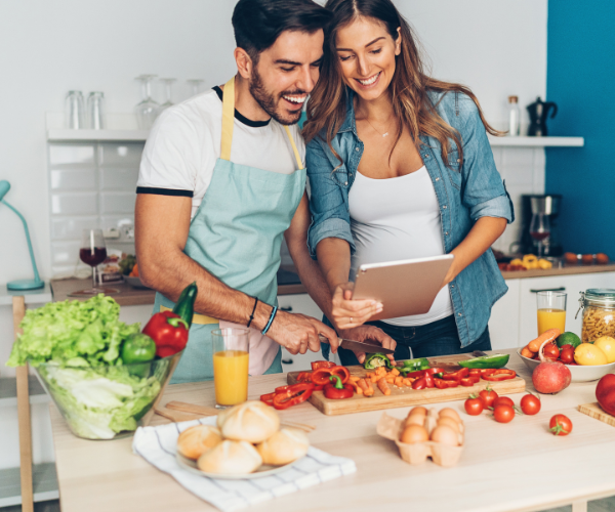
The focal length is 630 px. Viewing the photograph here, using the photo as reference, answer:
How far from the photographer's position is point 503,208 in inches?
70.0

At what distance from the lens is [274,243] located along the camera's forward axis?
1.72 metres

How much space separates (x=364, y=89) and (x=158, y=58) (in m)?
1.56

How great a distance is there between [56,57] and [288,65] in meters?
1.69

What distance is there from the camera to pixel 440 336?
186cm

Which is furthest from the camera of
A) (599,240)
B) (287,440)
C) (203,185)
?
(599,240)

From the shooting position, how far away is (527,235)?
361 centimetres

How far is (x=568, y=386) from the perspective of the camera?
4.53 ft

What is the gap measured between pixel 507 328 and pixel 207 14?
2070 mm

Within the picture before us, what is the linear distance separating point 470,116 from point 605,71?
196 centimetres

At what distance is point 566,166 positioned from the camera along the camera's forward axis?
3598 millimetres

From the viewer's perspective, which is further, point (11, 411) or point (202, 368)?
point (11, 411)

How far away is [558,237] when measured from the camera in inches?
145

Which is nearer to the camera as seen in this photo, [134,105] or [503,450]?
[503,450]

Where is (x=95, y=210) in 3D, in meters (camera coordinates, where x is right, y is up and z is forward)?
(-0.98, 0.21, 2.93)

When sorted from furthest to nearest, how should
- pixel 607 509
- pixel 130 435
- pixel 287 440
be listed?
pixel 607 509 > pixel 130 435 > pixel 287 440

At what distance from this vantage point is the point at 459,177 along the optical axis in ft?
5.88

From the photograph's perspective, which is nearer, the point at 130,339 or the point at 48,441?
the point at 130,339

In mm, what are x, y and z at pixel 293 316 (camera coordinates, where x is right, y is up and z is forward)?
(-34, -151, 1566)

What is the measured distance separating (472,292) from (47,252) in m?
1.96

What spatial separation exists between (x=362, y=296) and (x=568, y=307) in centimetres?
211

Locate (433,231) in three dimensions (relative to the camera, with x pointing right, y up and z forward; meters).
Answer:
(0.36, 0.07, 1.82)

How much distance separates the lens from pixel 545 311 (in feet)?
5.42
